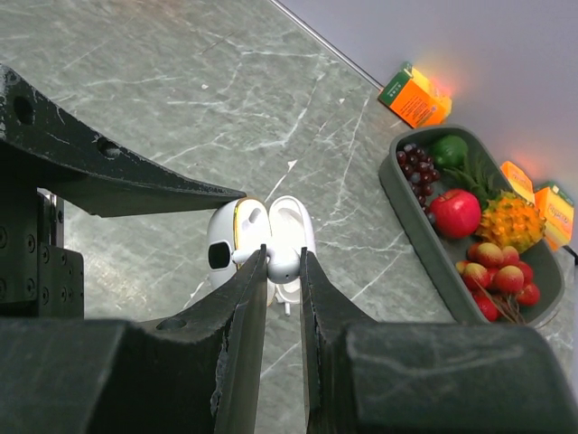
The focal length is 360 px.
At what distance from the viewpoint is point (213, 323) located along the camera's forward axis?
75 millimetres

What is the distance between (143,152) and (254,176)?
0.149 m

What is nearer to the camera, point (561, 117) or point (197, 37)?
point (197, 37)

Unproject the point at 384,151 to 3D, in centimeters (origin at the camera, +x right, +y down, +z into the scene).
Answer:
(16.1, -11.5, 64.5)

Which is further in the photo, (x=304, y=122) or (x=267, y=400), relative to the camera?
(x=304, y=122)

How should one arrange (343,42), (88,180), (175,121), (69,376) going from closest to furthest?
(69,376) < (88,180) < (175,121) < (343,42)

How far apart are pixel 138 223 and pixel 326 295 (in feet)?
1.220

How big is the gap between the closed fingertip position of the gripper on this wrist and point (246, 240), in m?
0.025

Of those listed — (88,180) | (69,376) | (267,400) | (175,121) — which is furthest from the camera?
(175,121)

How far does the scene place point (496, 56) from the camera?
614 millimetres

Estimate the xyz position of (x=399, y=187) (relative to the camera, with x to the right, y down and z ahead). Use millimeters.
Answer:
(162, -43, 552)

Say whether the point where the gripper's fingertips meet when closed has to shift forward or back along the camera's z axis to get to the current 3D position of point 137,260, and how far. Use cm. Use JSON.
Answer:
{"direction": "forward", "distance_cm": 24.7}

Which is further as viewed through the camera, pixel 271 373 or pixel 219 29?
pixel 219 29

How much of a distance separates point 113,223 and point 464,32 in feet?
2.083

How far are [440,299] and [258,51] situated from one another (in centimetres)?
51.3

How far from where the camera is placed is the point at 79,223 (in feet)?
1.271

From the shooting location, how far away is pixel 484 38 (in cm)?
60.4

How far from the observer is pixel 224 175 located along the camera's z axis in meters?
0.488

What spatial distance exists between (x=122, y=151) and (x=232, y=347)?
0.097 m

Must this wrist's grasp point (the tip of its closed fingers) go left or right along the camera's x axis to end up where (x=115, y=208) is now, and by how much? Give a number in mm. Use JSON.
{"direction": "left", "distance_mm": 76}

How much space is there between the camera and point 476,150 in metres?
0.661

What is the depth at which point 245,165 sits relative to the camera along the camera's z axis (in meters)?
0.508

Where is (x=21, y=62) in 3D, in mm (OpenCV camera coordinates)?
(-340, -188, 436)

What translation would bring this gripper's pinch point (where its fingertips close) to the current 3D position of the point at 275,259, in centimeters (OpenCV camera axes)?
(-0.3, 0.0, 0.1)

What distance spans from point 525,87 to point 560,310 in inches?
16.61

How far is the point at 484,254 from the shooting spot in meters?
0.551

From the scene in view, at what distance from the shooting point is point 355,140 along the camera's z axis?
62.5 centimetres
